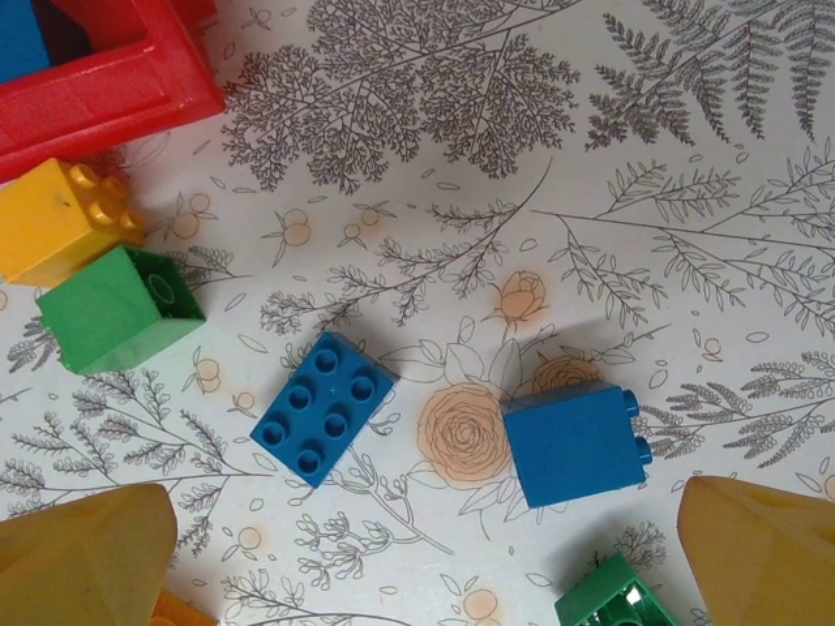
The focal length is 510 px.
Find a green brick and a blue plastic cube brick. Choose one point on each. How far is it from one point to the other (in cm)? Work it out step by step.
Green brick: pixel (128, 305), depth ≈ 17.7 cm
Blue plastic cube brick: pixel (337, 387), depth ≈ 18.2 cm
Gap across the image ≈ 7.8 cm
Depth gap = 18.2 - 17.7 = 0.5 cm
Straight-line distance = √(gap across the image² + depth gap²) = √(7.8² + 0.5²) = 7.8 cm
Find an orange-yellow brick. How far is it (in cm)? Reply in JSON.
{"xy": [65, 215], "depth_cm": 18.1}
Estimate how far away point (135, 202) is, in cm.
21.3
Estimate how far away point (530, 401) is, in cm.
17.9
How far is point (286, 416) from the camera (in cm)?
18.3
